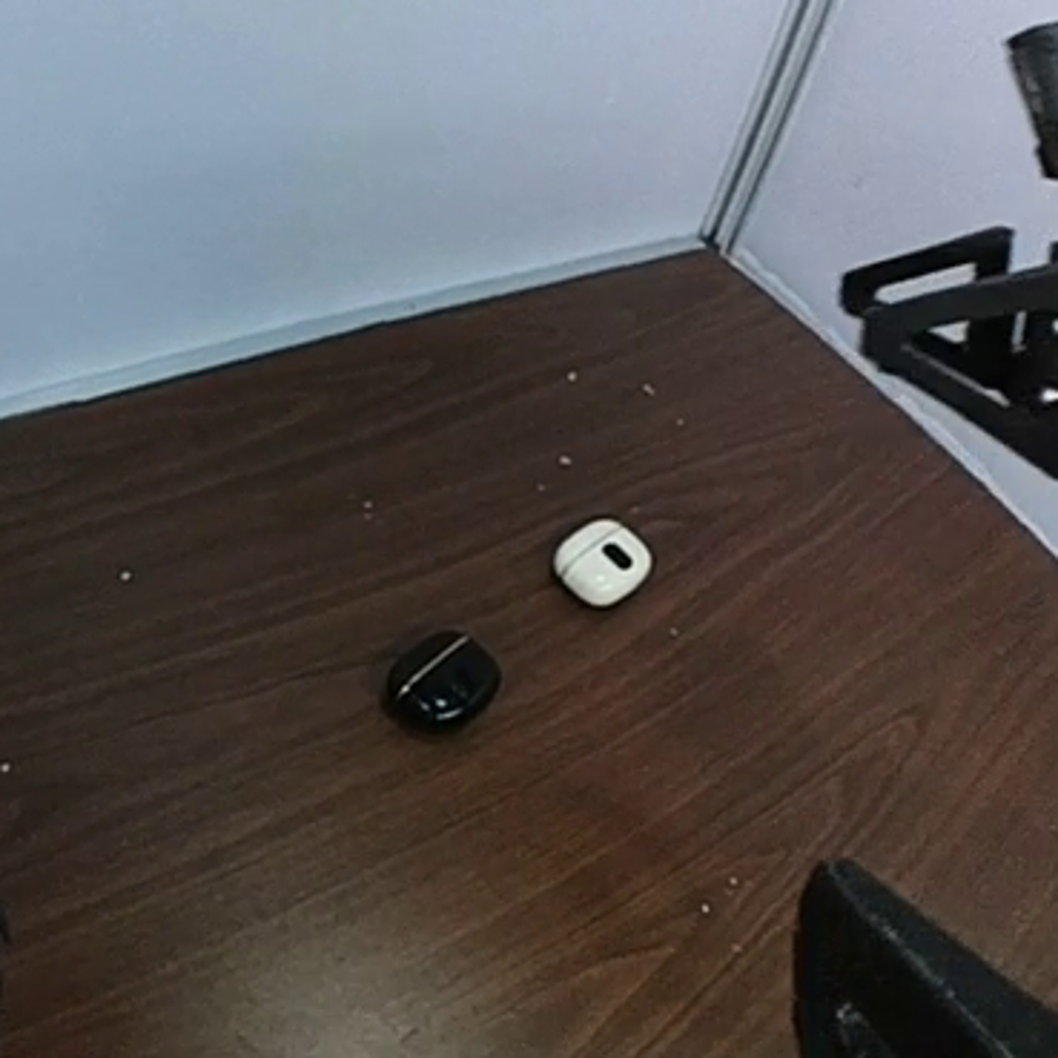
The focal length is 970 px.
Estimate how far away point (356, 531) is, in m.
0.530
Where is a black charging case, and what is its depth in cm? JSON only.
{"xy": [442, 678], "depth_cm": 44.5}
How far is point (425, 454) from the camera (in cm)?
58.5
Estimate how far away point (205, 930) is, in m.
0.357
